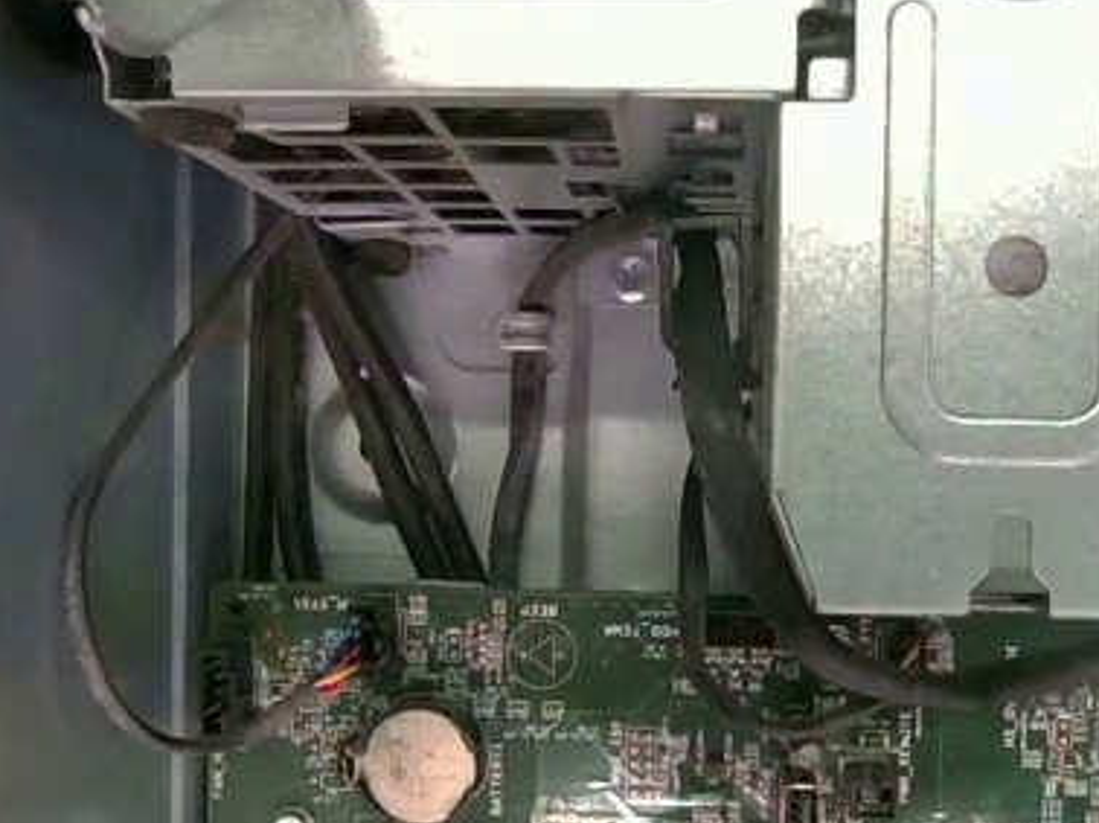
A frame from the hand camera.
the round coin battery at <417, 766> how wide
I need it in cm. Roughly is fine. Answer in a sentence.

The real-world width of the round coin battery at <417, 766> is close to 2 centimetres.

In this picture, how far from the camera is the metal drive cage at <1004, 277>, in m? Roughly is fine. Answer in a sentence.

The camera is separated from the metal drive cage at <1004, 277> by 0.12 metres.

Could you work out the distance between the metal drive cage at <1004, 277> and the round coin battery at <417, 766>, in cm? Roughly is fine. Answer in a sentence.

The Euclidean distance from the metal drive cage at <1004, 277> to the round coin battery at <417, 766> measures 13 centimetres.

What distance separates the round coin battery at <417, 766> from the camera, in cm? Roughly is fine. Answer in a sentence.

The distance between the lens and the round coin battery at <417, 766> is 20 centimetres.

